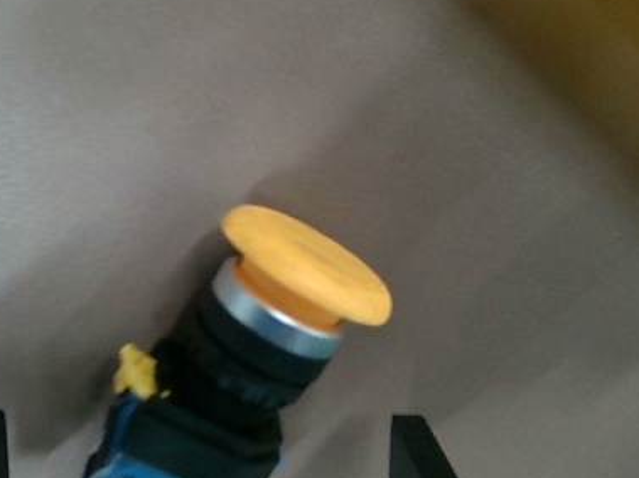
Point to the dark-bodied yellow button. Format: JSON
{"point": [272, 334]}
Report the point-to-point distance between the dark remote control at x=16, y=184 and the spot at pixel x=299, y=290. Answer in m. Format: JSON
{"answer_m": null}
